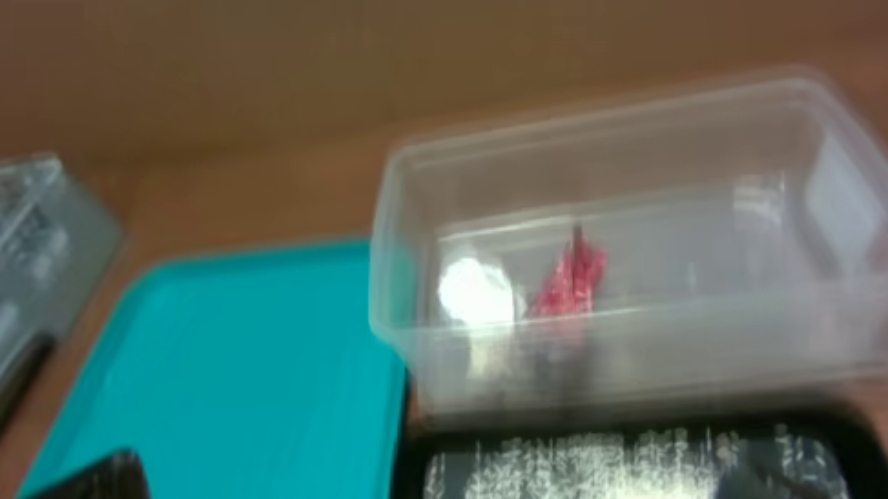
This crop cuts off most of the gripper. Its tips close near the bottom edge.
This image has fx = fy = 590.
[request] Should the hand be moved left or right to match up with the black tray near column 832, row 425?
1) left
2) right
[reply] 2)
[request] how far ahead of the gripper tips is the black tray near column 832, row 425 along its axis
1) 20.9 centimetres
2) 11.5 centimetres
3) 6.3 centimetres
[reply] 1)
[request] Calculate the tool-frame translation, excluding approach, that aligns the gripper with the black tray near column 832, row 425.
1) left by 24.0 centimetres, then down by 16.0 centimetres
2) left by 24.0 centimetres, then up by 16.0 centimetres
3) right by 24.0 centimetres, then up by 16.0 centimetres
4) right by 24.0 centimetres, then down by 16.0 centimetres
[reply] 4)
